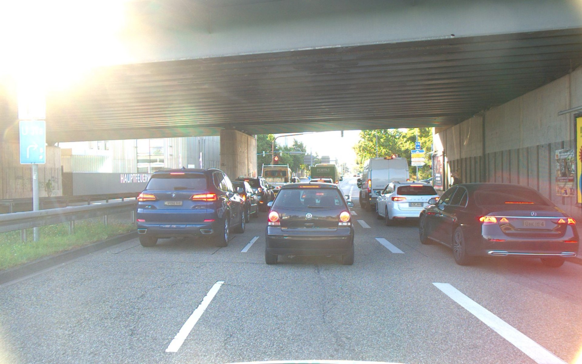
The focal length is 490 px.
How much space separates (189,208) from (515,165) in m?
15.9

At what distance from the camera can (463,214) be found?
9.03 m

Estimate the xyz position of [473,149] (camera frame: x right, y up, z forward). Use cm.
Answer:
(1008, 158, 2781)

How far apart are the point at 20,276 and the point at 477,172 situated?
79.4ft

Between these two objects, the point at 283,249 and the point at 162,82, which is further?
the point at 162,82

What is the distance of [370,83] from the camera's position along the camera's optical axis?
19761 mm

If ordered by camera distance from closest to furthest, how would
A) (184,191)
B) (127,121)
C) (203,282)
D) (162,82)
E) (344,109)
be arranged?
1. (203,282)
2. (184,191)
3. (162,82)
4. (344,109)
5. (127,121)

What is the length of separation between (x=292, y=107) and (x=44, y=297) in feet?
67.2

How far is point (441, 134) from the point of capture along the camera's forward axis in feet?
120

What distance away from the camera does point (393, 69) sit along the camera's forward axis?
16.9m

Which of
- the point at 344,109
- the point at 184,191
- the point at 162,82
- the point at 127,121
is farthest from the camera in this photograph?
the point at 127,121

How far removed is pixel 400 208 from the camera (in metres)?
15.9

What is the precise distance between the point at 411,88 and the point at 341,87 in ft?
10.1

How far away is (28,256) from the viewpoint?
27.5ft

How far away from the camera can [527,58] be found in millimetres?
15648

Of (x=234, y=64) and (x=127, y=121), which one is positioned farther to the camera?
(x=127, y=121)

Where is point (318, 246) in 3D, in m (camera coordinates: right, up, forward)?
(0.39, -1.10, 8.36)

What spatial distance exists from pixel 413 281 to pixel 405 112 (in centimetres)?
2320

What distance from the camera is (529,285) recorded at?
23.8 ft

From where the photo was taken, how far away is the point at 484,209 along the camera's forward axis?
28.2 feet

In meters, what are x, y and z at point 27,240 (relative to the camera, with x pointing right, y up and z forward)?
(-6.17, -1.33, 11.24)

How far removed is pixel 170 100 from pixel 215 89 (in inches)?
151

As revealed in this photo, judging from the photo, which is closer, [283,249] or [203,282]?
[203,282]
